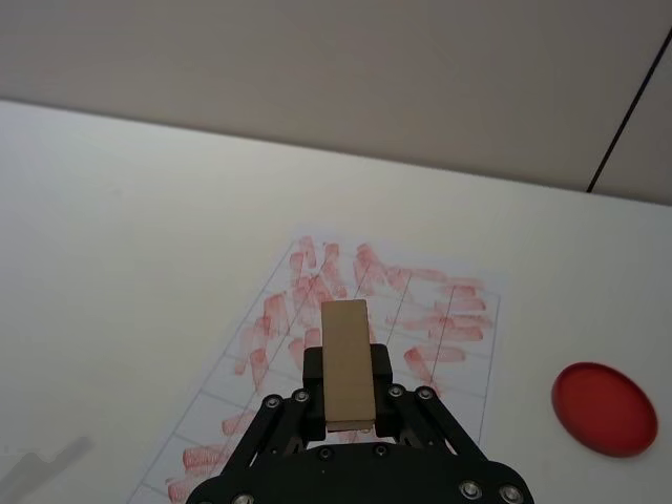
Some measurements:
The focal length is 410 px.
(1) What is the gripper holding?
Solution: A tan rectangular block.
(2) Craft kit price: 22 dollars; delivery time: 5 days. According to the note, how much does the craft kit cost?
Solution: The craft kit costs 22 dollars.
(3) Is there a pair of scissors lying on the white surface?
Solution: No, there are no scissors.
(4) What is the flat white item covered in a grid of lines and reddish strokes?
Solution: It is a sheet of paper.
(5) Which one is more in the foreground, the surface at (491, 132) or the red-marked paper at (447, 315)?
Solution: red-marked paper at (447, 315)
